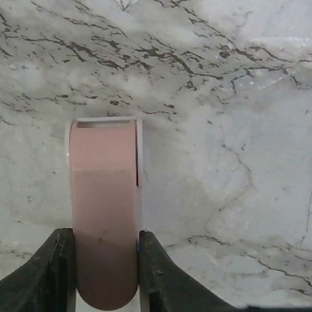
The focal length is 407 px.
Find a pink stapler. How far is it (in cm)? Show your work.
Pixel: (105, 200)
Endpoints: (72, 213), (139, 213)
Size in pixels = 139 - 72 = 67 px
True size ≈ 2.2 cm
Distance from the camera = focal length × true size / size in pixels = 407 × 2.2 / 67 = 13.4 cm
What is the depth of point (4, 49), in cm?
15.3
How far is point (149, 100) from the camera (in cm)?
15.8
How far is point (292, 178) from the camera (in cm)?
16.6
